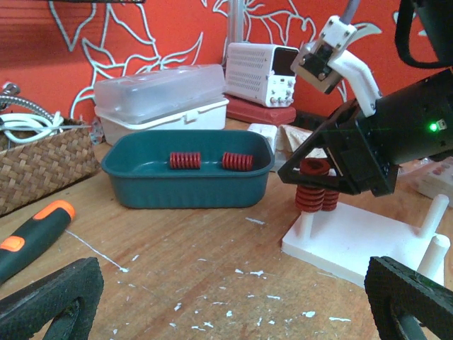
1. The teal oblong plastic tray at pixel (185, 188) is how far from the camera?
37.1 centimeters
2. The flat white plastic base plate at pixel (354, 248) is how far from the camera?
31.0 centimeters
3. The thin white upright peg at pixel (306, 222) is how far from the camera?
30.6 centimeters
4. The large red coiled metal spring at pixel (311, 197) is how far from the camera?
28.3 centimeters
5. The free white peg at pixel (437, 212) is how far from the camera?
29.7 centimeters
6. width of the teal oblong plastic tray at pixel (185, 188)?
22.2 centimeters
